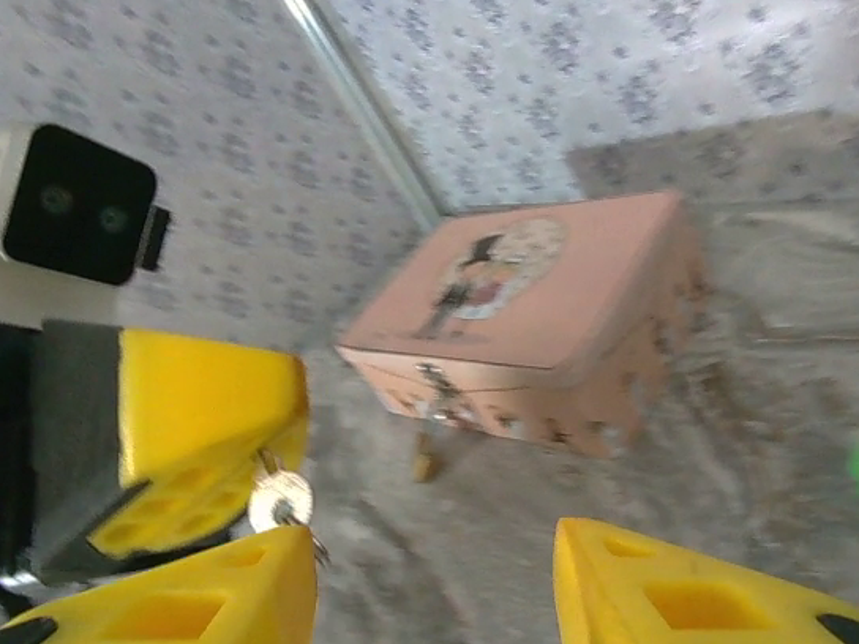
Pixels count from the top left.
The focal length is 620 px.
Compared with the left side of the image, does the right side show more or less of the key located at (281, 497)?
Options: less | more
less
Sweeping across the image from its left edge, which of the key located at (281, 497) or the padlock located at (427, 460) would the gripper draw level with first?
Options: the key | the padlock
the key
